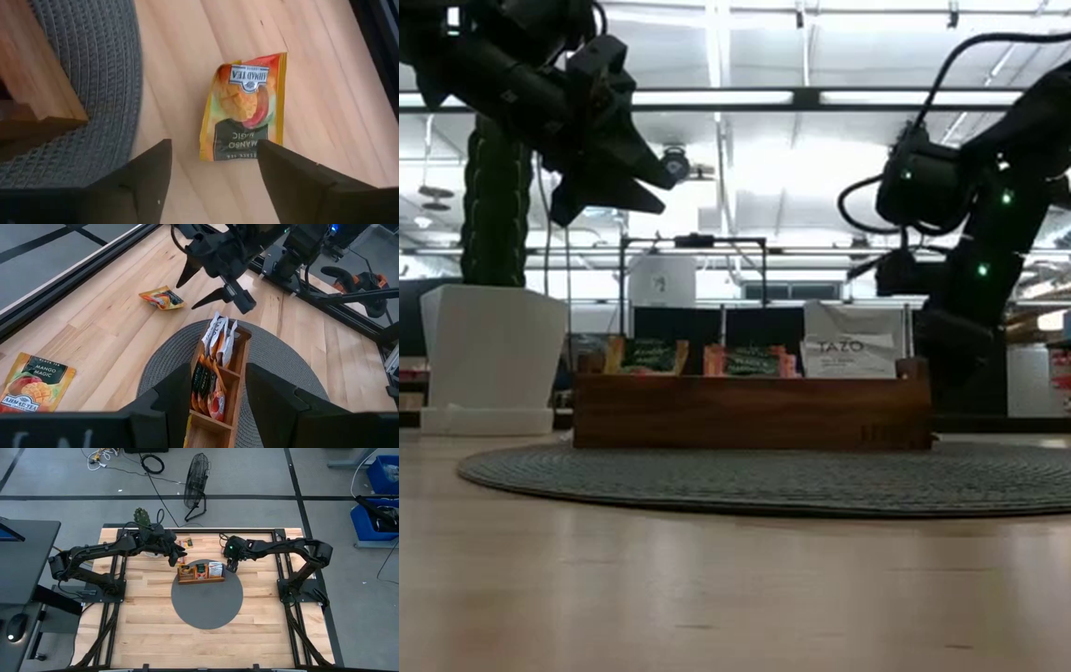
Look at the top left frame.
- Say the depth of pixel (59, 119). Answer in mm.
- 88 mm
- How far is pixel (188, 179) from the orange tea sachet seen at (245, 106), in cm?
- 6.0 cm
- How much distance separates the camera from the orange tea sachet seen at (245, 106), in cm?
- 13.4 cm
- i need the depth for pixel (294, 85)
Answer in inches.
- 6.2 in
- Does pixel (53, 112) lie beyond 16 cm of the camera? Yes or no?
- no
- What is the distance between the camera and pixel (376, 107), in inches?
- 6.8 in
